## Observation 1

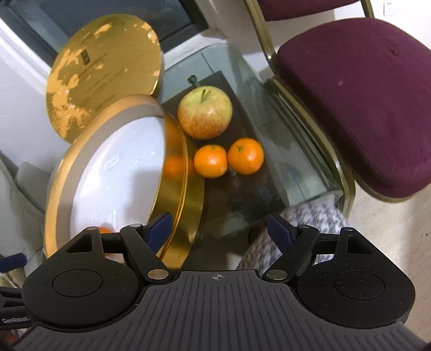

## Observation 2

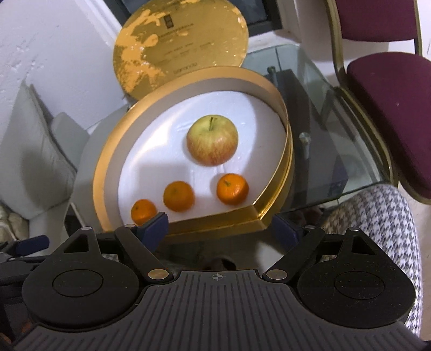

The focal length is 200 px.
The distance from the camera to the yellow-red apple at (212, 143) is 28.0 centimeters.
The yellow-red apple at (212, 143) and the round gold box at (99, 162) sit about 26.3 centimeters from each other.
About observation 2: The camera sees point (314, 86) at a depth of 42.5 centimeters.
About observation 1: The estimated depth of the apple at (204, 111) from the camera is 25.4 centimeters.
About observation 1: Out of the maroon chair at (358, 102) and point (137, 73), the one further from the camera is point (137, 73).
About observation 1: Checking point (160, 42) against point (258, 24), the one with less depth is point (258, 24).
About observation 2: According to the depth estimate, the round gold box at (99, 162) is 37.4 centimeters from the camera.
